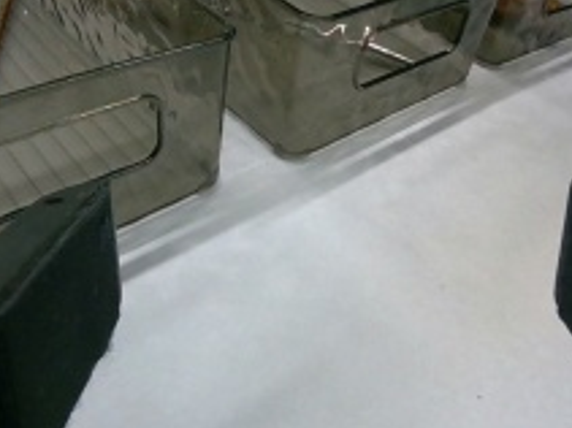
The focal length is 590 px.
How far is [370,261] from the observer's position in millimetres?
245

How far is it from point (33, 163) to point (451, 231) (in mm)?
187

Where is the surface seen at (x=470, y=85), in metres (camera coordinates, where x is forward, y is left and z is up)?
(0.358, -0.114, 0.080)

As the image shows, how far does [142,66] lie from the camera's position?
193 millimetres

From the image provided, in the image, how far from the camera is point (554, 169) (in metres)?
0.307

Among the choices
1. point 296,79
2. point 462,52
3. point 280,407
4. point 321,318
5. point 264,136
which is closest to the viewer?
point 280,407

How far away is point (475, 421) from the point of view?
200mm

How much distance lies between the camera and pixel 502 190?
28.8 centimetres

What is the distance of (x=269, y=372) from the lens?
0.203 metres

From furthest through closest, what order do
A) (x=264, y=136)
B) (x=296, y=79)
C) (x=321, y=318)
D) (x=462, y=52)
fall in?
(x=462, y=52) > (x=264, y=136) > (x=296, y=79) > (x=321, y=318)

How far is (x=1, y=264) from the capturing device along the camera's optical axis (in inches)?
2.86

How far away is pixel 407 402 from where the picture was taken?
0.661 ft

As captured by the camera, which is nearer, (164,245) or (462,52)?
(164,245)

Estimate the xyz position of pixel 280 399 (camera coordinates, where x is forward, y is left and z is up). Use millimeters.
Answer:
(197, 2, -61)

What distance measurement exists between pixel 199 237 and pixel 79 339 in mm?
157

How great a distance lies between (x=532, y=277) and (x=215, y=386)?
141mm

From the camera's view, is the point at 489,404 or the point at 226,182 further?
the point at 226,182

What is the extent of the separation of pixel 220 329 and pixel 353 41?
0.435ft

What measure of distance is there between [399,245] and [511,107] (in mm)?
147

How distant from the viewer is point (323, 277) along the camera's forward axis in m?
0.236

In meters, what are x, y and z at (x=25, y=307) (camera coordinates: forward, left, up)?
(0.069, 0.030, -0.011)

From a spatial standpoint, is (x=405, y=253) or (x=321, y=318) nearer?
(x=321, y=318)

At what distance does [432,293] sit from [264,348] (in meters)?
0.072
